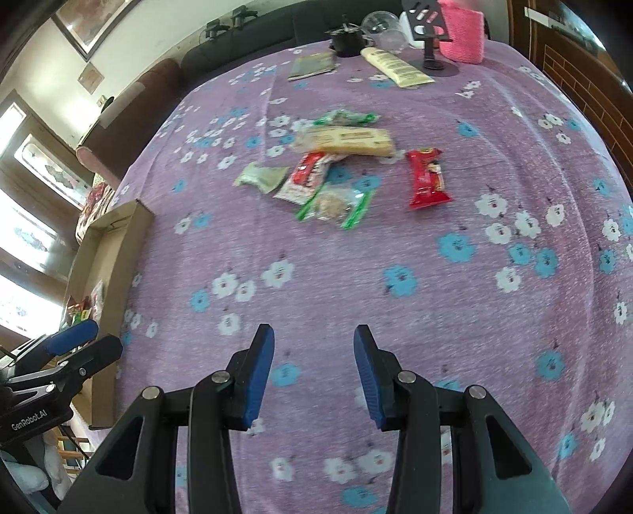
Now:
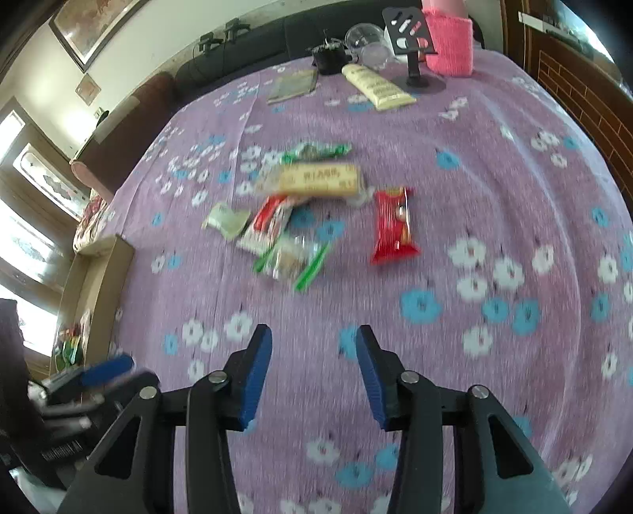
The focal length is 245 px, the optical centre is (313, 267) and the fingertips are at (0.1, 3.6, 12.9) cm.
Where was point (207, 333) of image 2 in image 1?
[242, 284]
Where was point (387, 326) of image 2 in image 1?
[430, 263]
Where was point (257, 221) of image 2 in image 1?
[296, 175]
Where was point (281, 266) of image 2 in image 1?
[327, 209]
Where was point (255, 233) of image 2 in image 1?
[294, 185]
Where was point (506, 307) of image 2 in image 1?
[528, 253]
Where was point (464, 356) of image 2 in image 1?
[498, 291]
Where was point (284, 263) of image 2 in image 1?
[331, 207]
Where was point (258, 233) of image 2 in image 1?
[297, 185]
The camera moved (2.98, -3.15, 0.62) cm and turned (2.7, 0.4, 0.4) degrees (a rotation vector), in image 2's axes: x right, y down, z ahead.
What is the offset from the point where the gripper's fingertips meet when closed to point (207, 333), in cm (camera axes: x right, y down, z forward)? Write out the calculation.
Match in image 1: (242, 284)
Lens distortion: too large to triangulate
Depth by eye: about 18.2 cm
Right of the camera: about -8.8 cm
Down from the camera: about 5.4 cm
From the fingertips = (right, down, depth) - fingertips = (-8.8, 5.4, 18.2) - (0.1, 3.6, 12.9) = (-8.9, 1.8, 5.3) cm
Between the fingers? no
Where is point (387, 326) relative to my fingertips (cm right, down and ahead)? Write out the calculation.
Match in image 1: (430, 263)
Lens distortion: too large to triangulate
Depth by eye: about 14.3 cm
Right of the camera: about 4.6 cm
Down from the camera: about 3.6 cm
From the fingertips = (right, down, depth) - fingertips = (4.6, 3.6, 14.3) - (0.1, 3.6, 12.9) = (4.5, 0.0, 1.4) cm
Between the fingers? maybe
